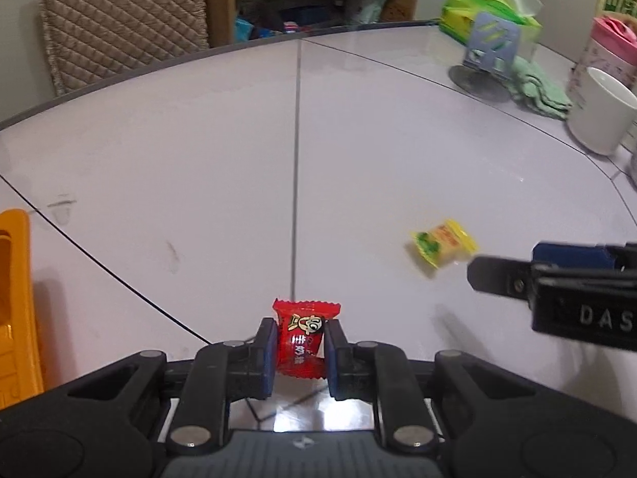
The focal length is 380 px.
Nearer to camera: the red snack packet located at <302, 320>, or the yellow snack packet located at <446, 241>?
the red snack packet
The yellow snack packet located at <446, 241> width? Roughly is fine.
3 centimetres
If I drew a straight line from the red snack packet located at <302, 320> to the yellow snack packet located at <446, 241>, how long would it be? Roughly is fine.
14 centimetres
